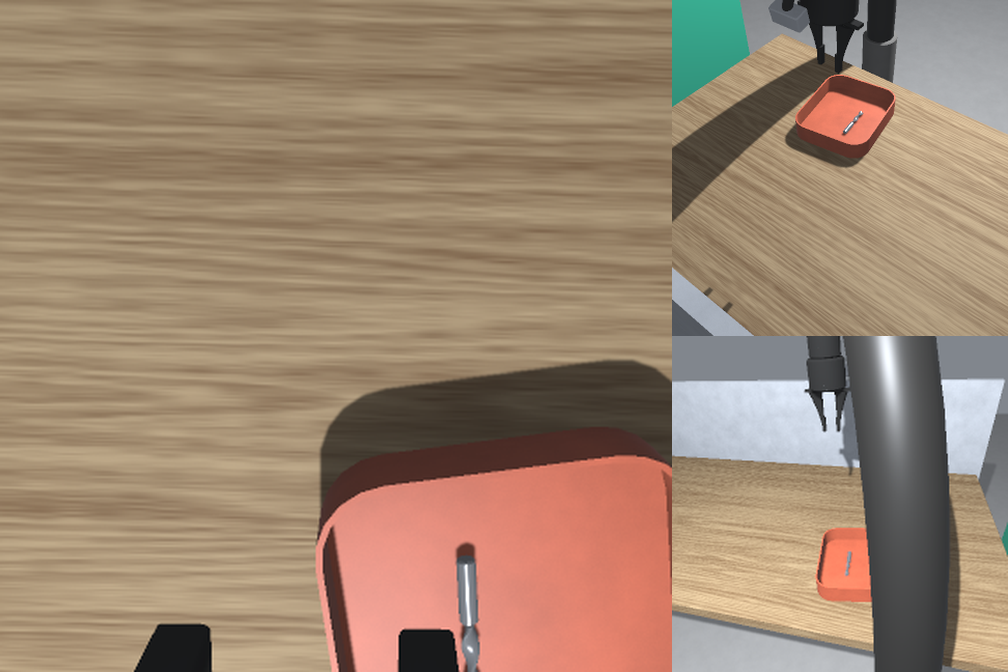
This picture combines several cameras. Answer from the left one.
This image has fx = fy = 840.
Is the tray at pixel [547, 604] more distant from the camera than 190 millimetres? Yes
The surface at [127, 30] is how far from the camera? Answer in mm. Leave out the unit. 359
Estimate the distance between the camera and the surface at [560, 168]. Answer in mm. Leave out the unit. 364
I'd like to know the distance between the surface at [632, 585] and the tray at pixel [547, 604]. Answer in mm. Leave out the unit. 42
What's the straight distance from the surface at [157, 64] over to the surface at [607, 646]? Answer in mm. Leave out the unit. 343
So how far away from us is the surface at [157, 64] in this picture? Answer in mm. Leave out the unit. 361
